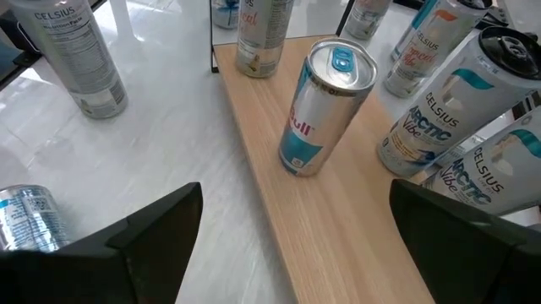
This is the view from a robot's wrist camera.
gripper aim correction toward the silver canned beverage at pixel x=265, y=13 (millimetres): left by 15, up by 87
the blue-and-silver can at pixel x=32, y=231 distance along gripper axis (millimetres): 90
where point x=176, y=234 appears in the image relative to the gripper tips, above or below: below
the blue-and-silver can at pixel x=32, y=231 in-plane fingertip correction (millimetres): left by 206, down by 86
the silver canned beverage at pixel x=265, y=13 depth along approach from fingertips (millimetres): 203
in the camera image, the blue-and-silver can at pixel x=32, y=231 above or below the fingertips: below
